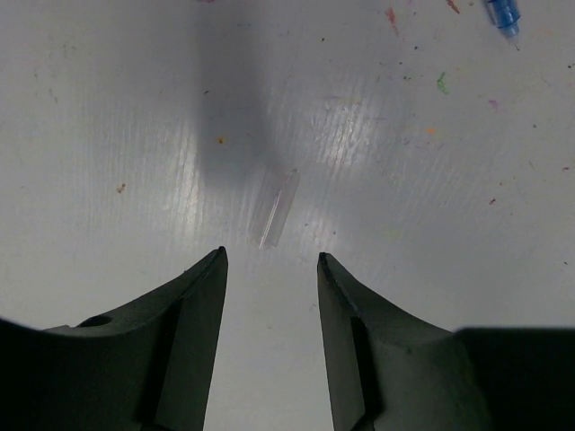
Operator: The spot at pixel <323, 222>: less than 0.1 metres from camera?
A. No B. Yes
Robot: A
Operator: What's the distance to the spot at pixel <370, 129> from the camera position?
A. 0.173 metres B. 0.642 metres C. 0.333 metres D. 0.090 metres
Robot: A
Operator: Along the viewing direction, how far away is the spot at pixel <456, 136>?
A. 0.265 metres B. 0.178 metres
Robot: B
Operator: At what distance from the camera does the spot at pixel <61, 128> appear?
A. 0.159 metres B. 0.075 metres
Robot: A
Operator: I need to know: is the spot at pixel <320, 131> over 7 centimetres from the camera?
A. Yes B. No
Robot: A
